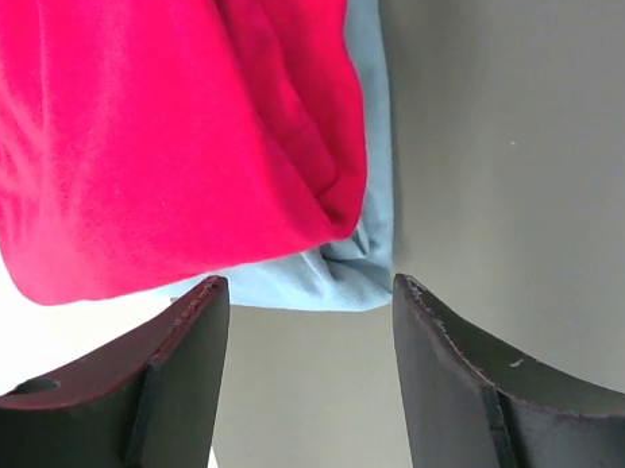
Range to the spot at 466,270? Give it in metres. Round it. around 0.23 metres
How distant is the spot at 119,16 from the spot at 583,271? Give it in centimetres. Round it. around 19 centimetres
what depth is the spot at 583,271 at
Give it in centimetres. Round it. around 20 centimetres
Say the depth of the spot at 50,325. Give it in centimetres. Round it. around 37 centimetres
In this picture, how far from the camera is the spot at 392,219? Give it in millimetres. around 228 millimetres
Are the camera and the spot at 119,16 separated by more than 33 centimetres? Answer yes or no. no
